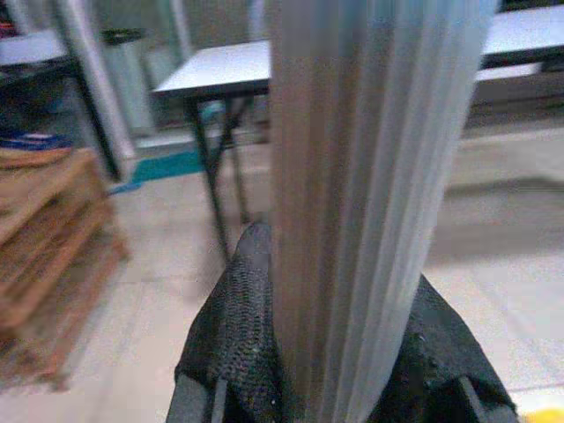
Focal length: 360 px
**Is the pole located at (370, 176) nearer than 2 centimetres to the camera or not? (yes/no)**
no

**Please identify which of point (205, 313) and point (426, 94) is nearest the camera. Reply in plain English.**
Point (426, 94) is the nearer one.

**Depth comparison between point (50, 285) and point (430, 157): which is farther? Reply in plain English.**
Point (50, 285) is deeper.

**Quick one: depth of point (31, 306)? No need to be exact. Reply in plain English.**
It's roughly 81 centimetres from the lens.

**How far off is point (55, 337) from whoever took this picture? No need to be exact. Reply in plain English.**
Depth: 88 centimetres.

